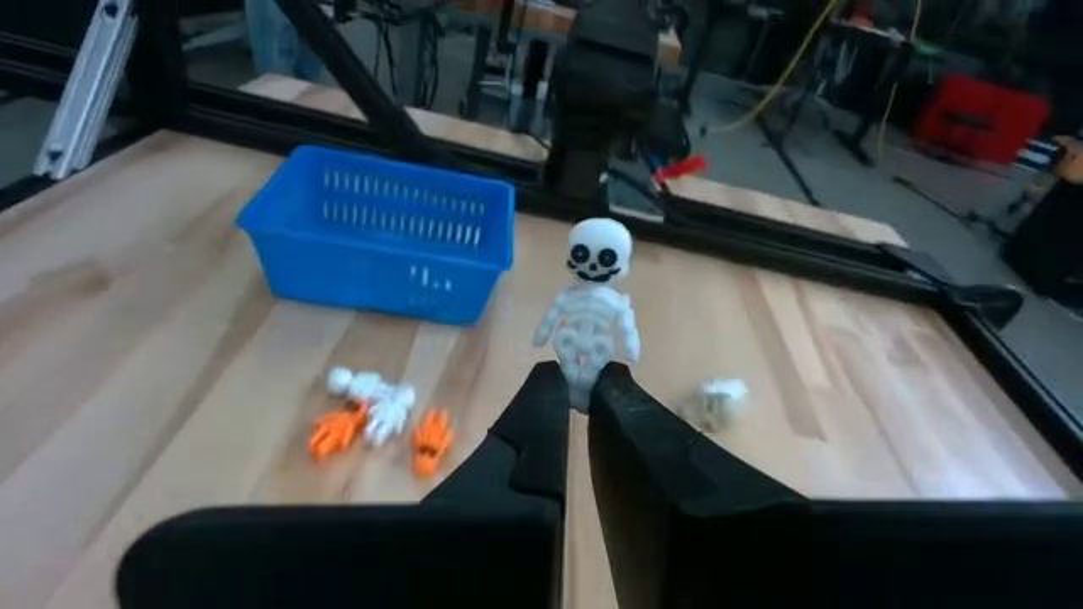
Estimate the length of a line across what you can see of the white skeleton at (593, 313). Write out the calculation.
Actual size ≈ 1.7 cm
Opposite edges: (555, 300), (637, 329)
Size in the image = √((637 - 555)² + (329 - 300)²) = 87 px
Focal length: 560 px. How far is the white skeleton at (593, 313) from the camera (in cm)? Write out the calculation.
Depth = focal length × actual size / size in the image = 560 × 1.7 / 87 = 10.9 cm
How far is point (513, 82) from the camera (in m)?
2.66
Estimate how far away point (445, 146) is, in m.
0.52
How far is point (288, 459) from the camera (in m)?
0.26
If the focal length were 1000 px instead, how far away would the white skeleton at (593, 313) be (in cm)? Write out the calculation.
Depth = focal length × actual size / size in the image = 1000 × 1.7 / 87 = 19.5 cm
